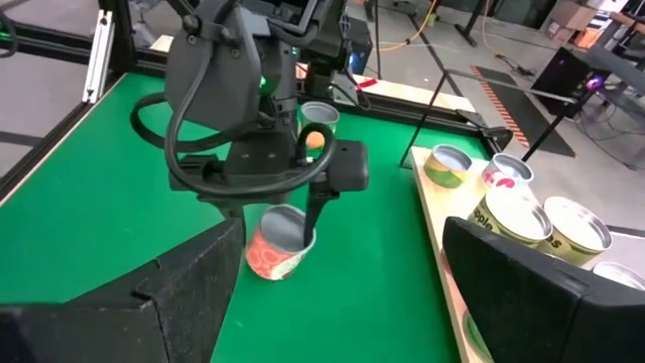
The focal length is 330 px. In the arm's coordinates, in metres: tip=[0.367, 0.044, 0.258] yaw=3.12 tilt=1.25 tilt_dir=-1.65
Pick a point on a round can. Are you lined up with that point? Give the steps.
Round can: pixel (276, 251)
Where the gripper would land if it went straight down: below the picture
Offset right in the picture ~ -0.019 m
Offset up in the picture ~ 0.133 m
Picture right, in the arm's axes = (cos(yaw), sin(yaw)) = (cos(3.12), sin(3.12)) = (-1.000, 0.022)
Picture up, in the arm's axes = (-sin(yaw), cos(yaw)) = (-0.022, -1.000)
Move = offset right * picture right + offset up * picture up = -0.019 * (-1.000, 0.022) + 0.133 * (-0.022, -1.000) = (0.016, -0.133) m
Target = tip + move = (0.367, 0.044) + (0.016, -0.133) = (0.383, -0.089) m
Length of the move = sqrt(0.016**2 + (-0.133)**2) = 0.134 m
Lined up (within 0.02 m)? 0.134 >= 0.02, so no
